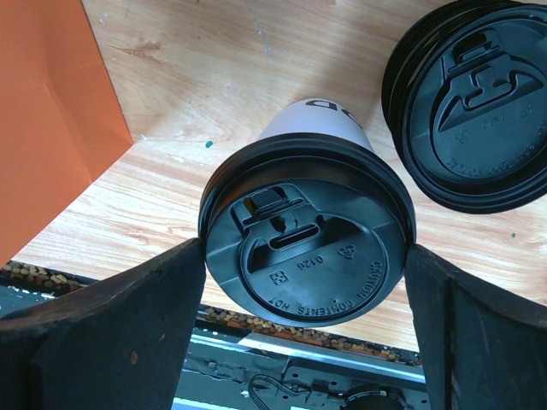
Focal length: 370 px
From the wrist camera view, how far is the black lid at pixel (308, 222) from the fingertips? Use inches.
0.8
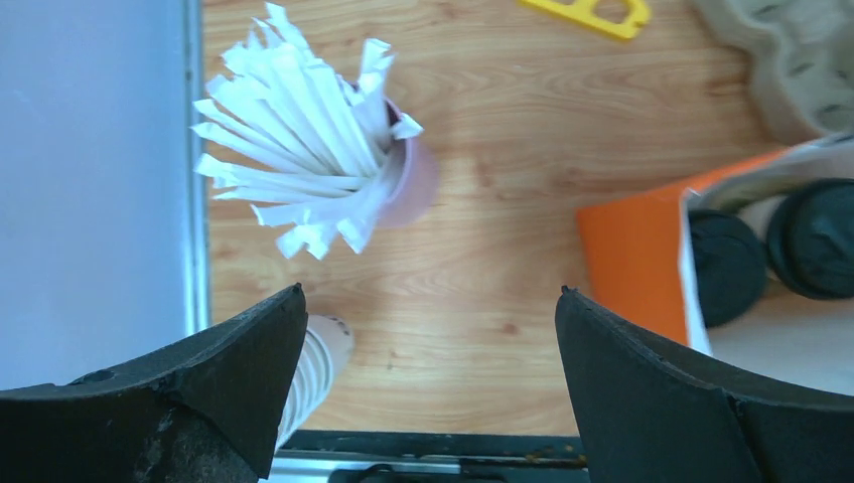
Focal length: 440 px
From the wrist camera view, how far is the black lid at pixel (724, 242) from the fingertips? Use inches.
10.5
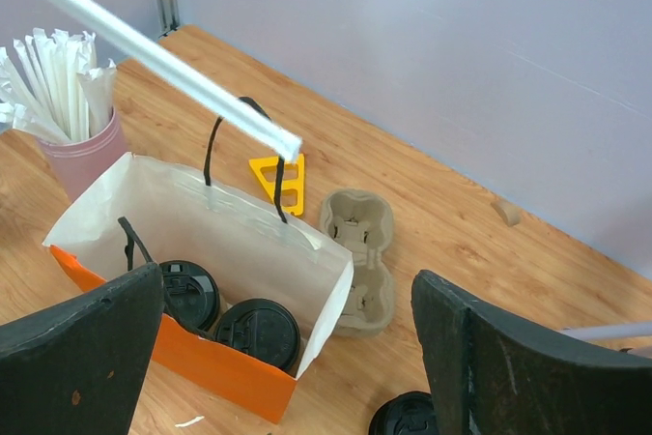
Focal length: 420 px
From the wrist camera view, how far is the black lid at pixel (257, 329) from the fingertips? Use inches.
11.7
